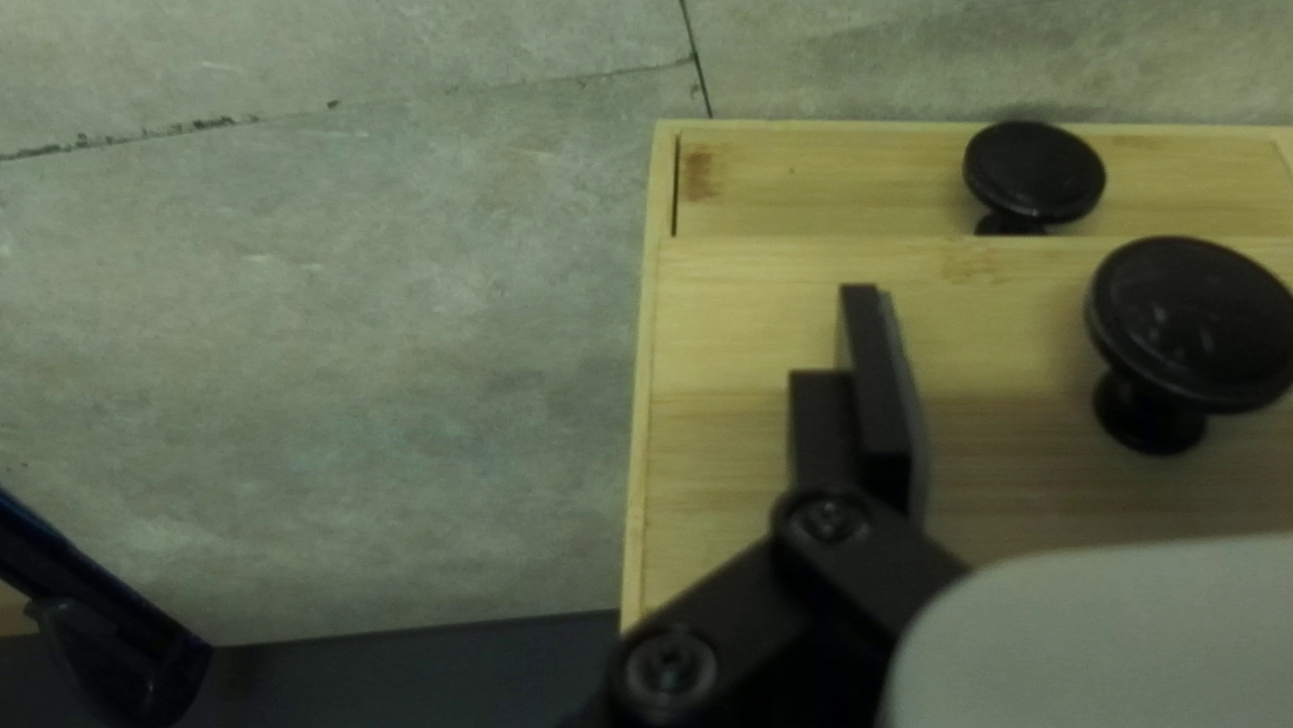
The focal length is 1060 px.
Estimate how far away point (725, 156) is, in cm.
26.4
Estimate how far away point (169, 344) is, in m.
0.346
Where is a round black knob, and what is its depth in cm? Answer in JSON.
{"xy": [1033, 169], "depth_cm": 23.0}
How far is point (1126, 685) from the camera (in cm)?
7.1
